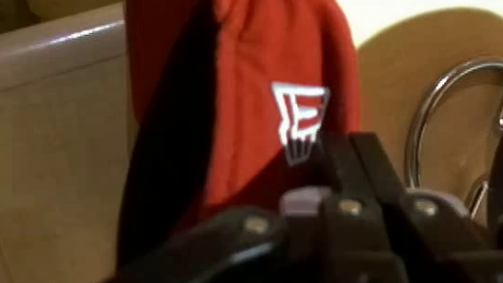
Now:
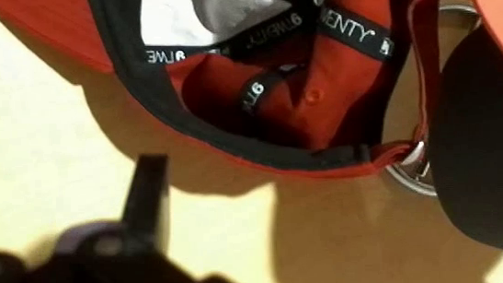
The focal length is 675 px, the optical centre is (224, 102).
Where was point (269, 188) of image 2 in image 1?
hidden
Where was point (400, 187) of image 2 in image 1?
hidden
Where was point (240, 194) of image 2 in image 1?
hidden
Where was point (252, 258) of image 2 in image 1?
out of view
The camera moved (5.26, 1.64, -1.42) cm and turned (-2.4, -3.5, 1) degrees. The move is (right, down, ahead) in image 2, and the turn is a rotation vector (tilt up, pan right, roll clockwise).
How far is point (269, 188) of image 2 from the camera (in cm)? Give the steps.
Match in image 1: hidden, so can't triangulate
Depth ≈ 42.2 cm
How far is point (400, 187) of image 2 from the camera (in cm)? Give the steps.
Match in image 1: hidden, so can't triangulate
Depth ≈ 45.7 cm
